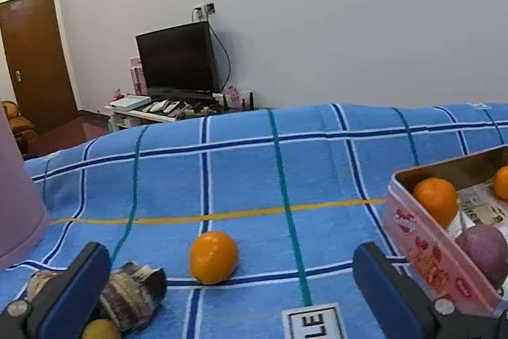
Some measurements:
the location of the blue checked cloth at pixel (239, 180) relative to the dark wrinkled fruit at pixel (131, 292), in camera left/right, up/down, forward/back: 72 mm right, 65 mm up and 128 mm forward
To reach the horizontal middle of the picture, the small yellow fruit at pixel (101, 337) must slide right.
The way the blue checked cloth at pixel (239, 180) must go, vertically in the frame, to land at the orange at pixel (213, 257) is down.
In distance from the camera, the orange at pixel (213, 257) compared with the blue checked cloth at pixel (239, 180) is closer.
To reach the small yellow fruit at pixel (101, 337), the orange at pixel (213, 257) would have to move horizontally in the image, toward the left.
Along the image's vertical axis, the orange at pixel (213, 257) is displaced from the small yellow fruit at pixel (101, 337) in this direction: up.
